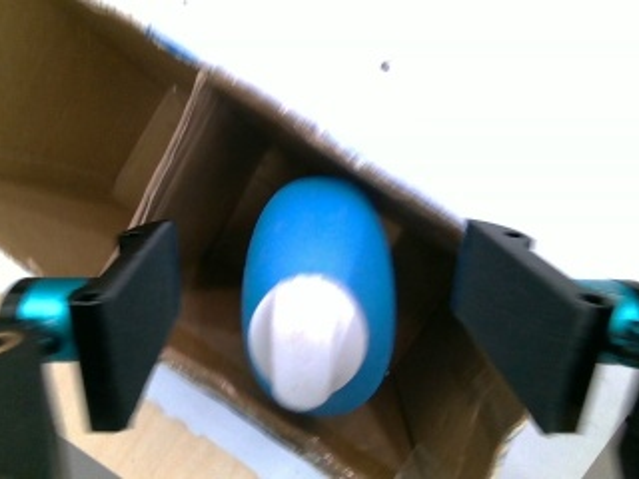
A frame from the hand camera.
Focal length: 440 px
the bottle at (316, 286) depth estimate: 12.8 cm
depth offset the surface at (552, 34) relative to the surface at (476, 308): 19.5 cm
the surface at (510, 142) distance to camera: 30.6 cm
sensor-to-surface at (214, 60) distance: 31.6 cm
